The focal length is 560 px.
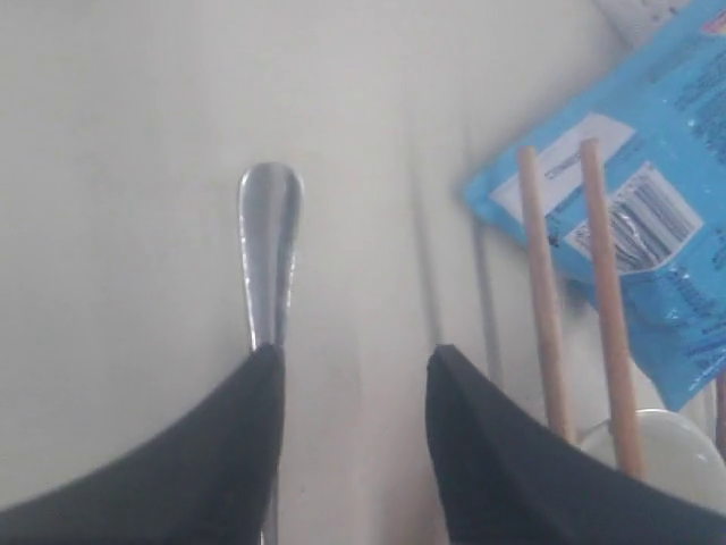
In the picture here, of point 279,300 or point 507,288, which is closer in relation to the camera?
point 279,300

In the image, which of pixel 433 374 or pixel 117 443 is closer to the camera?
pixel 433 374

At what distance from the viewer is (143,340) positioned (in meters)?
0.142

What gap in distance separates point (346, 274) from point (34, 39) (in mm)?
101

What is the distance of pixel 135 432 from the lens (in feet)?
0.461

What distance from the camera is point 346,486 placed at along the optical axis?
17.2 centimetres

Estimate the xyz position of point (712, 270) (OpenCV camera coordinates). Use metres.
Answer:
(0.114, 0.008, 0.183)

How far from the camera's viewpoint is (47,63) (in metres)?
0.134

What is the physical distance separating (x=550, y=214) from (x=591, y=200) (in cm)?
3.5

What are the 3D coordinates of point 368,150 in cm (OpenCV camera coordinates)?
(0.2, -3.1, 18.1)

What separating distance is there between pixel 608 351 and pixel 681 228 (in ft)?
0.196

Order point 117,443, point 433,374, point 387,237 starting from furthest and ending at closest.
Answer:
point 387,237 → point 117,443 → point 433,374

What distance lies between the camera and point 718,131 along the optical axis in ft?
0.632

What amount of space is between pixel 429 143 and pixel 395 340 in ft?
0.225

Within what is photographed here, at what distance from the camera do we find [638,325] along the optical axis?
20.0 centimetres

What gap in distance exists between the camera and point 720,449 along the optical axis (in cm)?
27.7

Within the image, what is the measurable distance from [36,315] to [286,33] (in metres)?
0.102

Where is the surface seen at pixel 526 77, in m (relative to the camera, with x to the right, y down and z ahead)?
(0.065, -0.067, 0.222)

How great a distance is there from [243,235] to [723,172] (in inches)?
6.16

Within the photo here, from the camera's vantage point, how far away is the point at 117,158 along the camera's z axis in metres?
0.141

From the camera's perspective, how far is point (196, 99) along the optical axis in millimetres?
153

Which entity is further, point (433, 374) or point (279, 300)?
point (279, 300)

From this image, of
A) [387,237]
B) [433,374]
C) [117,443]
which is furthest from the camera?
[387,237]
